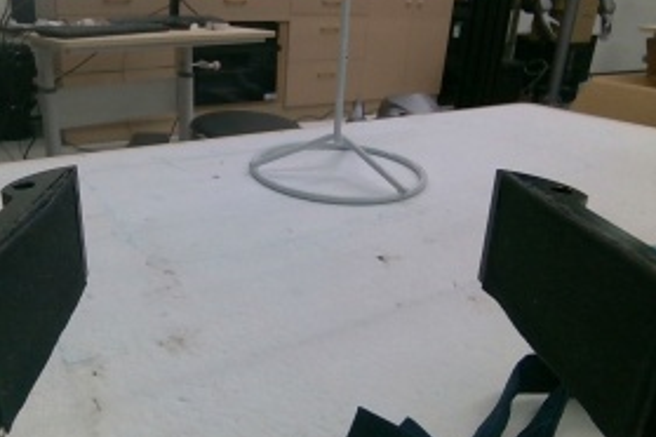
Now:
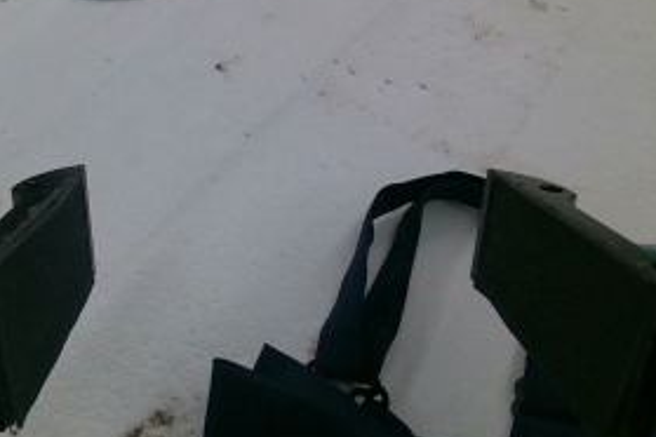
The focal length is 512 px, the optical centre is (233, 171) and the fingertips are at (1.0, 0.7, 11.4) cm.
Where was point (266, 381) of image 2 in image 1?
[409, 433]
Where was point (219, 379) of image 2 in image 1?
[361, 425]
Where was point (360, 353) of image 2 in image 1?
out of view
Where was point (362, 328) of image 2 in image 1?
out of view
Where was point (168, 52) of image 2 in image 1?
[339, 238]
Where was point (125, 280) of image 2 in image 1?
[270, 365]
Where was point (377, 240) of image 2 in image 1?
[515, 413]
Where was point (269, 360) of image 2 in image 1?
[410, 426]
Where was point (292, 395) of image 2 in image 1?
out of view
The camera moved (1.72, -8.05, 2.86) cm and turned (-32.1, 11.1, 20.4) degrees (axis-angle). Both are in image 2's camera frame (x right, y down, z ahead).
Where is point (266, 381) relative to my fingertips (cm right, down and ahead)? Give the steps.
In image 1: (409, 433)
Lens distortion: small
Without the rotation = (409, 433) rotated by (32.1, -11.1, -20.4) degrees = (315, 76)
Disparity in y = 76 − 381 = -305 px
Pixels from centre = 76 − 171 = -95 px
Depth = (focal length × move down − pixels from centre × move ahead) ÷ disparity = (512 × (-8.05) − (-95) × 2.86) ÷ (-305) = (-4121.6 − (-271.7)) ÷ (-305) = -3849.9 ÷ (-305) = 12.6 cm
Right of the camera = (x − centre x) × depth ÷ focal length = (266 − 233) × 12.6 ÷ 512 = 0.8 cm
Down from the camera = (y − centre y) × depth ÷ focal length = (381 − 171) × 12.6 ÷ 512 = 5.2 cm
From the fingertips = (right, down, depth) − fingertips = (0.8, 5.2, 12.6) − (1.0, 0.7, 11.4) = (-0.2, 4.5, 1.2) cm
Between the fingers? no
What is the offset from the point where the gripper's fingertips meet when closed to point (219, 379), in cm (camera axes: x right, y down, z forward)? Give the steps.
In image 1: (361, 425)
Lens distortion: small
Without the rotation = (361, 425) rotated by (32.1, -11.1, -20.4) degrees = (275, 86)
Disparity in y = 86 − 379 = -293 px
Pixels from centre = 86 − 171 = -85 px
Depth = (focal length × move down − pixels from centre × move ahead) ÷ disparity = (512 × (-8.05) − (-85) × 2.86) ÷ (-293) = (-4121.6 − (-243.1)) ÷ (-293) = -3878.5 ÷ (-293) = 13.2 cm
Right of the camera = (x − centre x) × depth ÷ focal length = (219 − 233) × 13.2 ÷ 512 = -0.4 cm
Down from the camera = (y − centre y) × depth ÷ focal length = (379 − 171) × 13.2 ÷ 512 = 5.4 cm
From the fingertips = (right, down, depth) − fingertips = (-0.4, 5.4, 13.2) − (1.0, 0.7, 11.4) = (-1.4, 4.7, 1.8) cm
Between the fingers? no
